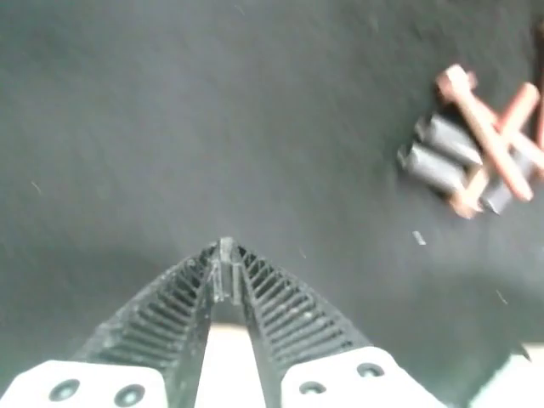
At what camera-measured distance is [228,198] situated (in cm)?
22.4

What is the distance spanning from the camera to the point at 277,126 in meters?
0.215

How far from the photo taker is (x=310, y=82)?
0.210 m

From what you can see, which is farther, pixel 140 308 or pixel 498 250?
pixel 498 250

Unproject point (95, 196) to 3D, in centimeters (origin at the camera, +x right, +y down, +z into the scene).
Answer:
(-9.6, 0.0, 22.2)

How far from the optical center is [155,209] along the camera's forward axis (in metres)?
0.224

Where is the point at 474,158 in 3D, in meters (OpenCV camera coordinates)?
(0.118, -0.022, 0.216)

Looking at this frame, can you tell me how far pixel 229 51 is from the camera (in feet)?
0.672

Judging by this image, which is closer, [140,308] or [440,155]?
[140,308]

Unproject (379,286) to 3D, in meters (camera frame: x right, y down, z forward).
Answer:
(0.072, 0.055, 0.242)

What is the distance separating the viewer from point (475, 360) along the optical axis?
0.256 meters

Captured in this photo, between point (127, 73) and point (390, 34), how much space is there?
0.141 metres

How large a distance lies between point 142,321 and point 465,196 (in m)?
0.193

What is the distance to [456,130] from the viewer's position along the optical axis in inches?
8.42

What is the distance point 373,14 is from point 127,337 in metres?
0.191

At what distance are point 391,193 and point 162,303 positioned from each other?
166mm

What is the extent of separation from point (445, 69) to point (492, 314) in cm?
15.7

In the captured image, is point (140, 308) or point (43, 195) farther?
point (43, 195)

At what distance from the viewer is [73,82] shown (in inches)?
8.11

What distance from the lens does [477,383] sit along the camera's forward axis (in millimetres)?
261

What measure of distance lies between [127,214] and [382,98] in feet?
0.519
